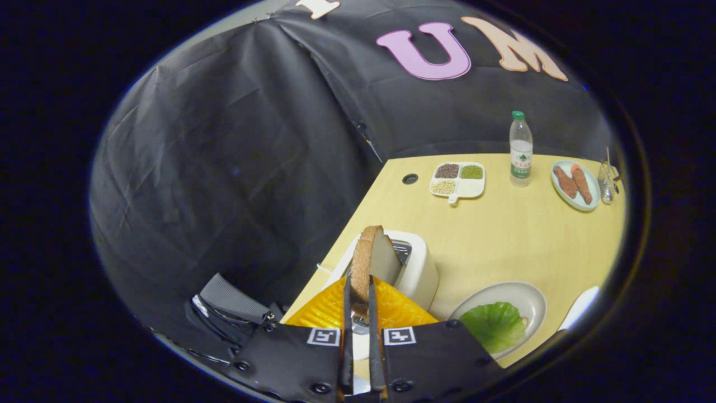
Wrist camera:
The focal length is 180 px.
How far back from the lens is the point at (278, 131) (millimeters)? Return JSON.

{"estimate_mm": 578}

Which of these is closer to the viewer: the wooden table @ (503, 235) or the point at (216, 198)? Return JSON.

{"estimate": "wooden table @ (503, 235)"}

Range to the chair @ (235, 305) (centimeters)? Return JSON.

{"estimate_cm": 53.2}

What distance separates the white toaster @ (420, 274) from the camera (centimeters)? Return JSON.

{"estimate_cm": 19.8}

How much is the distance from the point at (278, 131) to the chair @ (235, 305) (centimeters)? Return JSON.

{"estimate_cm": 84.0}

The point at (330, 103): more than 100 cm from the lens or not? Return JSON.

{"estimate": false}

